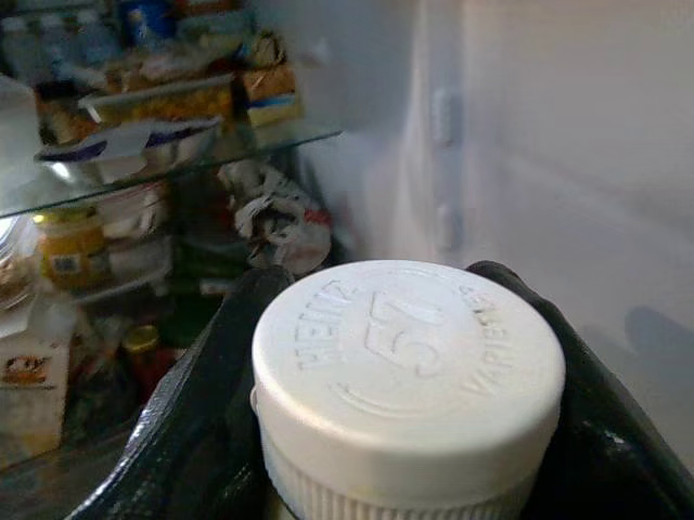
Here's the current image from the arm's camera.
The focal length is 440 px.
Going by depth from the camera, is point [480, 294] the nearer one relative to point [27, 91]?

Yes

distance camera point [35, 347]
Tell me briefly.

From the lens, point [35, 347] is about 41.4 centimeters away.

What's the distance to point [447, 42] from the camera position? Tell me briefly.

The range from the camera to point [447, 42] is 24.8 centimeters.

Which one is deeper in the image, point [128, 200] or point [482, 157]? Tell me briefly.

Of point [482, 157] and point [128, 200], the one with the larger depth is point [128, 200].

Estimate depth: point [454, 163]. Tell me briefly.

The camera is separated from point [454, 163] by 27.8 centimeters.

